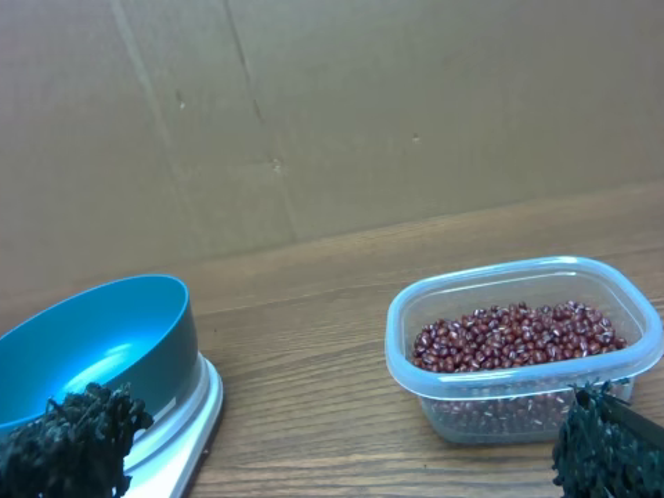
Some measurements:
1. Report the depth value at point <7, 114>. Answer in a sentence.
The z-distance from the camera to point <7, 114> is 621 mm.
2. How far does point <502, 450> lie from the point of view of this shot? Answer in a sentence.
Point <502, 450> is at a depth of 275 mm.
3. is point <343, 376> nearer to camera compared to point <450, 150>
(Y/N)
Y
4. Give the depth of point <231, 472> relative to the camera. Answer in a sentence.
The camera is separated from point <231, 472> by 317 mm.
5. Guess how far point <123, 49> is from the lens. Answer in a sentence.
The camera depth at point <123, 49> is 568 mm.
